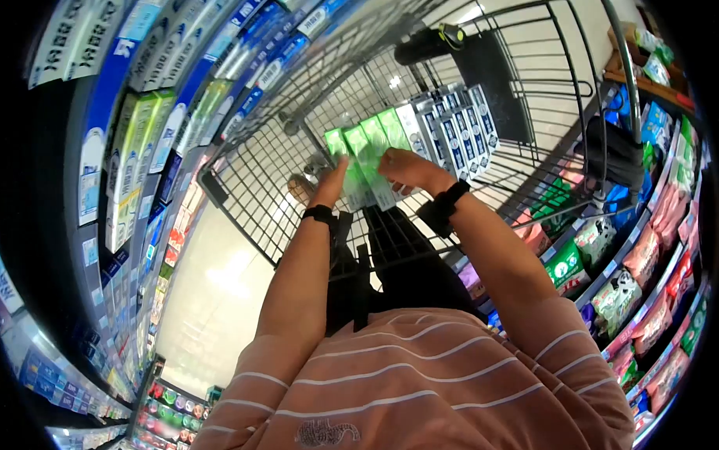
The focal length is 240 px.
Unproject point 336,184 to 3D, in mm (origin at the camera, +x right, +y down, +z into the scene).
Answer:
(-46, -83, 491)

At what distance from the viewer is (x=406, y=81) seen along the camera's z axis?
576 millimetres

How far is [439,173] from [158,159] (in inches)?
22.19

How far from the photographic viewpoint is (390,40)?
50.8cm

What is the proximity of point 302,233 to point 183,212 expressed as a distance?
791 mm

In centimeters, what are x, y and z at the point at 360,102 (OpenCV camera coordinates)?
(0.6, -32.6, 58.6)

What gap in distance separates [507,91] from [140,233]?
97.8 centimetres

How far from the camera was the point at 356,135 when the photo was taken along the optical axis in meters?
0.530

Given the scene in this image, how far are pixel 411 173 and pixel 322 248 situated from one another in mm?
193

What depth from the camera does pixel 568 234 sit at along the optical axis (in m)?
0.831

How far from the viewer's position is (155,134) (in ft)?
1.028

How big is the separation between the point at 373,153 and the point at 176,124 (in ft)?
1.497

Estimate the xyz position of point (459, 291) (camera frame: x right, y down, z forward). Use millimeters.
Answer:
(244, 160, 535)

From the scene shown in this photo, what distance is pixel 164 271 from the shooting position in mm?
1071

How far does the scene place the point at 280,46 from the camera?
58.3 cm

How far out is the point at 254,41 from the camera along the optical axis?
0.416 m

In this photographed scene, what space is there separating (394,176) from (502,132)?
0.325 meters

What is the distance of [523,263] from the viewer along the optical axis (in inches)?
9.94
